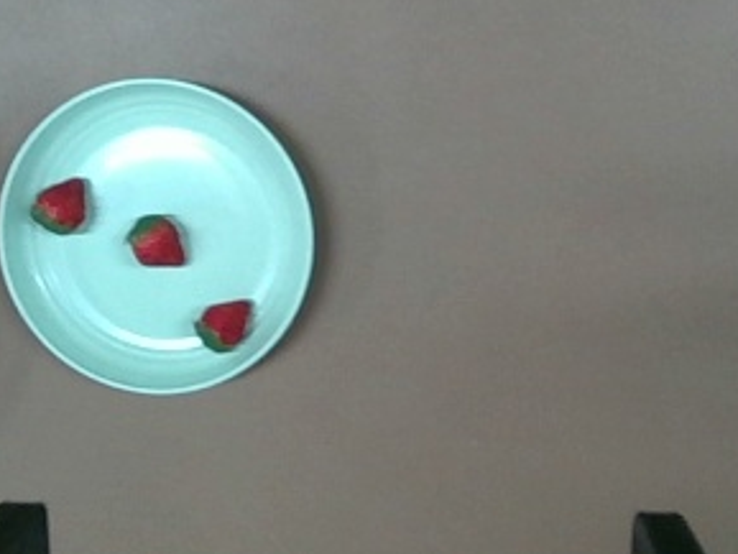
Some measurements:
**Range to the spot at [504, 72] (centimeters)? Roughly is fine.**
The depth is 61 cm.

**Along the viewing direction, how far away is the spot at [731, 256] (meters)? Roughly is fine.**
I'd estimate 0.62 m.

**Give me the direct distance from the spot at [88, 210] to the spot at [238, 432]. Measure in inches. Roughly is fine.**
I'd say 7 in.

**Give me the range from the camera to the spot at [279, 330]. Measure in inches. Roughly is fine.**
Roughly 25 in from the viewpoint.

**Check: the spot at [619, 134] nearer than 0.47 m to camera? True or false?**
False

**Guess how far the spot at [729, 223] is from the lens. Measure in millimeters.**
Roughly 615 mm.

